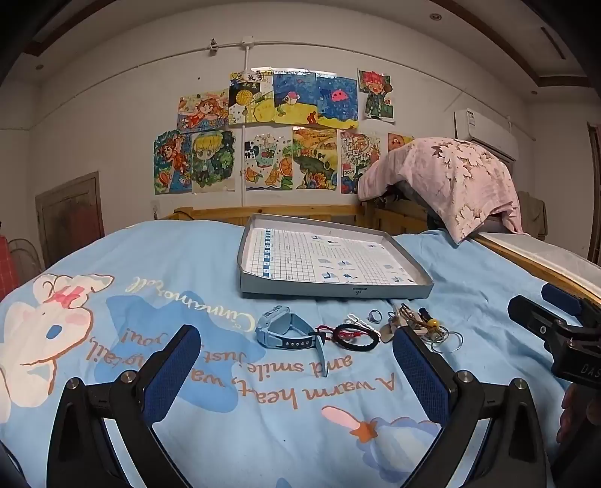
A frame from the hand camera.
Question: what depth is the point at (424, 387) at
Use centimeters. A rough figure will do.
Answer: approximately 7 cm

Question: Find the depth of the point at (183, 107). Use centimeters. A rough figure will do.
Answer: approximately 99 cm

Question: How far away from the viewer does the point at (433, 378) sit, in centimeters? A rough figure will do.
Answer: approximately 7 cm

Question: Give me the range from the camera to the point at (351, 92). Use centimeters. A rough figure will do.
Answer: approximately 108 cm

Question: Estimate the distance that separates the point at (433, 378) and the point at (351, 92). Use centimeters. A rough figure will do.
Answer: approximately 149 cm

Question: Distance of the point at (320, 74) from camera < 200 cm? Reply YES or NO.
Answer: YES

